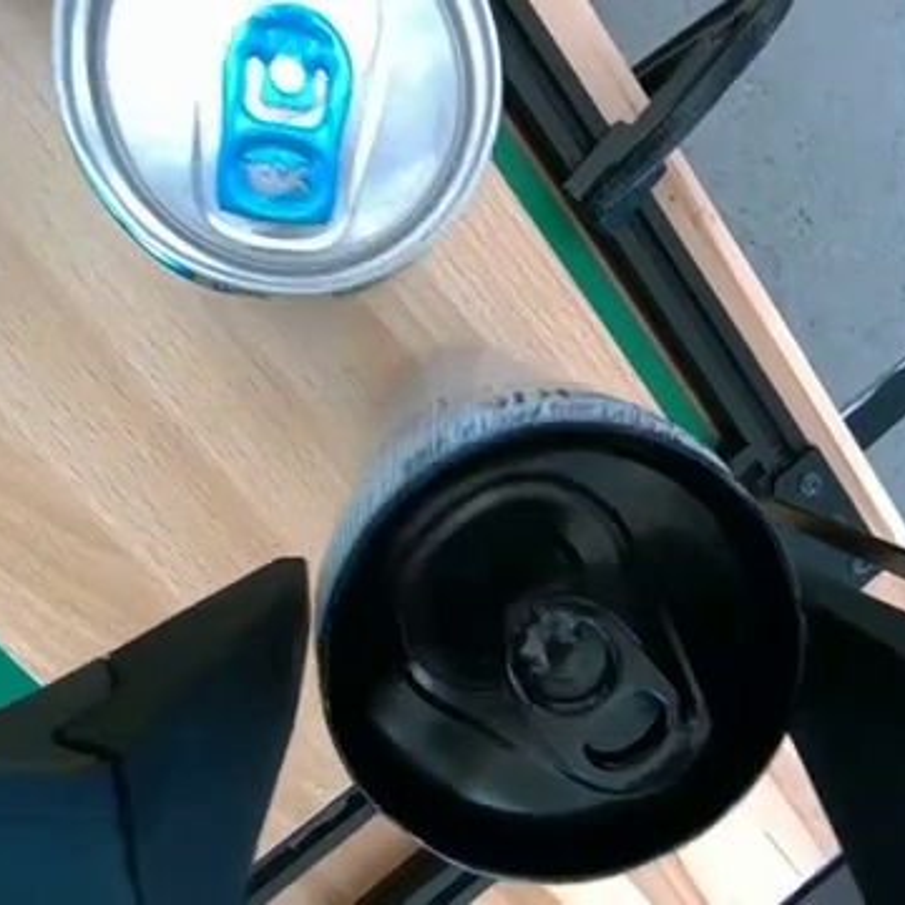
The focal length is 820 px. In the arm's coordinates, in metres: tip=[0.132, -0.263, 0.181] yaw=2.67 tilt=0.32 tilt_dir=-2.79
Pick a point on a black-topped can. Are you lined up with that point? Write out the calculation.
Black-topped can: at (554, 642)
Spot straight below the gripper: (540, 595)
Gap right in the image ≈ -0.005 m
Gap up in the image ≈ 0.002 m
Image right, in the arm's axes = (cos(yaw), sin(yaw)) = (cos(2.67), sin(2.67)) = (-0.891, 0.454)
Image up, in the arm's axes = (-sin(yaw), cos(yaw)) = (-0.454, -0.891)
Move = gap right × image right + gap up × image up = -0.005 × (-0.891, 0.454) + 0.002 × (-0.454, -0.891) = (0.004, -0.004) m
Target = tip + move = (0.132, -0.263) + (0.004, -0.004) = (0.136, -0.267) m
Distance to move = √(0.004² + (-0.004)²) = 0.006 m
Lined up (within 0.02 m)? 0.006 < 0.02, so yes
